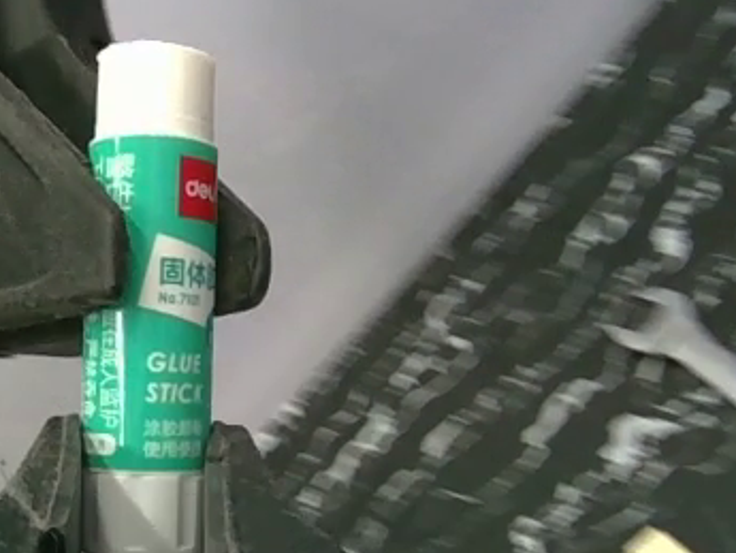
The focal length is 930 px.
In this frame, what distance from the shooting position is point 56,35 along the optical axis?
0.184m

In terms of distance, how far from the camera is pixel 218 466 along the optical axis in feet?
0.372

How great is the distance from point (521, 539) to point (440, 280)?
0.238m

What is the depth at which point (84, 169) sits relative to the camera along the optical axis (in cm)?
12.8

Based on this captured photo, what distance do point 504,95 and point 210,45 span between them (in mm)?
258

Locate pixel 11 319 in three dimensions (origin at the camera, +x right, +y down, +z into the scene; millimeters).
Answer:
(-53, 6, 132)

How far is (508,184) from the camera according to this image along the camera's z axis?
2.458ft

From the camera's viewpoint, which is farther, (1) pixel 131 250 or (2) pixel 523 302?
(2) pixel 523 302

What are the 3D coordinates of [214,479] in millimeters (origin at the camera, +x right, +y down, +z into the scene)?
(-19, 25, 110)

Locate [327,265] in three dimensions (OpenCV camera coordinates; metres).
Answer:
(-0.036, -0.008, 0.772)

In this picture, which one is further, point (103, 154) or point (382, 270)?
point (382, 270)

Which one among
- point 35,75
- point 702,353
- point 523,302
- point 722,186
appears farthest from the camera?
point 523,302

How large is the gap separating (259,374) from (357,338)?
0.309 feet

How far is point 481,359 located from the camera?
0.648 meters

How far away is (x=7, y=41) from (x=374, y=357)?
0.544m

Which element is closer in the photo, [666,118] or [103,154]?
[103,154]

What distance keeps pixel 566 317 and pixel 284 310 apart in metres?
0.240

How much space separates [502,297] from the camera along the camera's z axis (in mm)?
674

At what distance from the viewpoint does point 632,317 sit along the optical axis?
23.24 inches

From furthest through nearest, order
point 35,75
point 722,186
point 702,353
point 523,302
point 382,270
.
point 382,270, point 523,302, point 722,186, point 702,353, point 35,75

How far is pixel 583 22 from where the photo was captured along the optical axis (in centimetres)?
80.2

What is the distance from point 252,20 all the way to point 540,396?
0.328 m

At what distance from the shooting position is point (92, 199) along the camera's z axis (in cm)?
12.4
